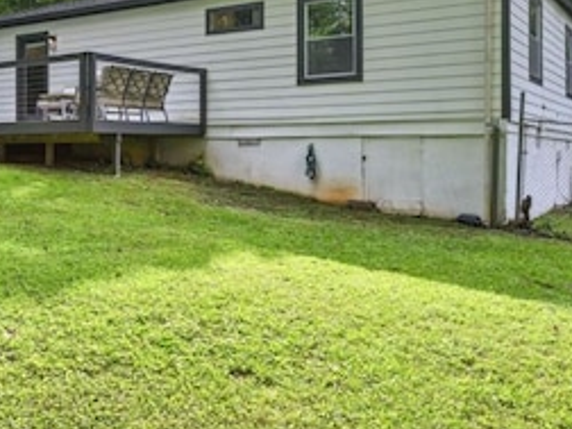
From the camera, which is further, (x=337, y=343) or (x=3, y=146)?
(x=3, y=146)

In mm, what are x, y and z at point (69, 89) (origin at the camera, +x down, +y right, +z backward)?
(-2004, -3496, -10394)

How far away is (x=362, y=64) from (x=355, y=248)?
3801 mm

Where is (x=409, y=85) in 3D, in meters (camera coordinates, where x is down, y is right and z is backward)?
(-1.74, 1.60, -9.06)

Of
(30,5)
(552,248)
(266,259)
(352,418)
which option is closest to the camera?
(352,418)

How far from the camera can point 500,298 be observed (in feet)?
16.3

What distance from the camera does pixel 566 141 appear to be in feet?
39.5

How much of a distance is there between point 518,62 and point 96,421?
7940 mm

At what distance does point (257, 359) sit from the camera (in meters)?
3.41

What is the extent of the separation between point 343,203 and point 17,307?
633 centimetres

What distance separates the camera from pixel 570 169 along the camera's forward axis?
12.5 metres

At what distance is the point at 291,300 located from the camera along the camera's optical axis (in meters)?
4.31

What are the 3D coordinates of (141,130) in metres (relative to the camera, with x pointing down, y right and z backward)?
(-1.24, -2.13, -9.70)

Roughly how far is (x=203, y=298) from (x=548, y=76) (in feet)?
28.3

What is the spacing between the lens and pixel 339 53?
31.2 feet

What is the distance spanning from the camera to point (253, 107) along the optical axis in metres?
10.2

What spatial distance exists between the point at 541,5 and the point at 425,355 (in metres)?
8.25

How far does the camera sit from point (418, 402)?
3.20 meters

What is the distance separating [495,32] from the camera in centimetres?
845

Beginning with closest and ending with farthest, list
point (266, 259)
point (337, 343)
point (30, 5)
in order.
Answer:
1. point (337, 343)
2. point (266, 259)
3. point (30, 5)

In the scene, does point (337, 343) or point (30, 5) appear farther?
point (30, 5)

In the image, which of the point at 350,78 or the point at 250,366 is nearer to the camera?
the point at 250,366

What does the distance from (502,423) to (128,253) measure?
291 cm
